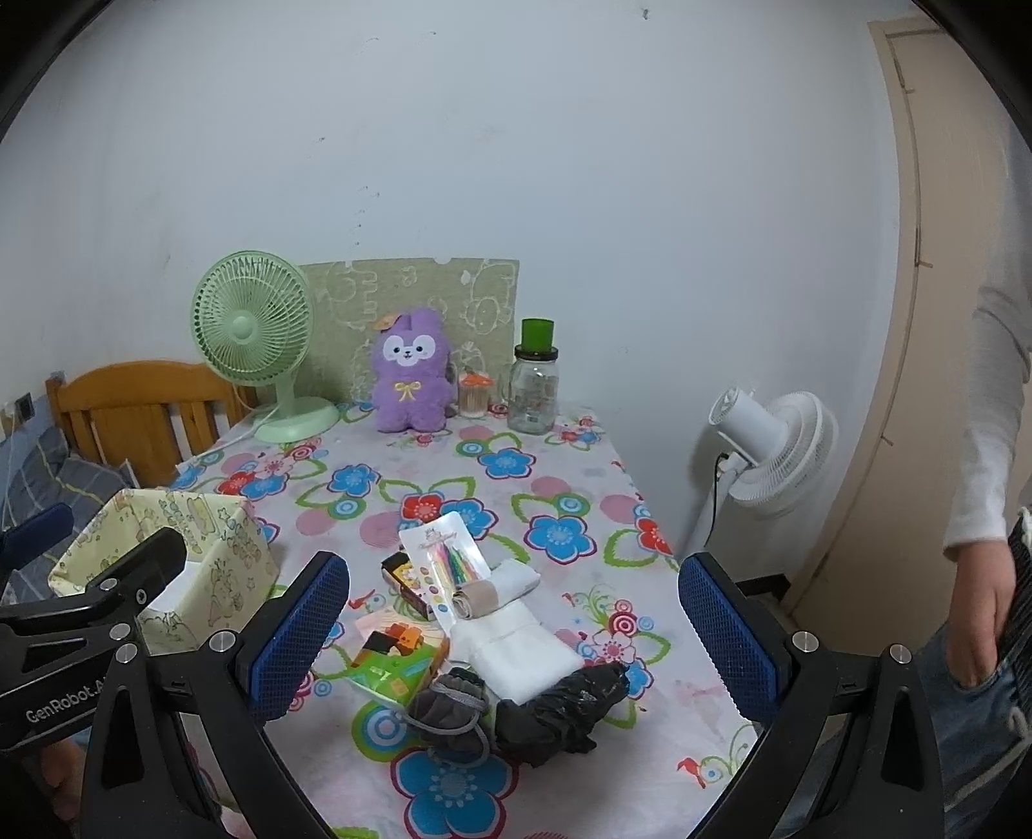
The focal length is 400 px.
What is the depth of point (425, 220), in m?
0.626
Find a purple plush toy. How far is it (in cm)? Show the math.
Location: (413, 392)
Endpoints: (374, 371), (446, 369)
Size in pixels = sqrt((446 - 374)^2 + (371 - 369)^2) = 72 px
Real size: about 12.5 cm
Depth = focal length * real size / size in pixels = 400 * 12.5 / 72 = 69.4 cm
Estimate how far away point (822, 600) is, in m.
0.937
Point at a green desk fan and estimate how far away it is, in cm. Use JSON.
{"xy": [252, 301], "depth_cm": 46.0}
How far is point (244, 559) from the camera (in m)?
0.278
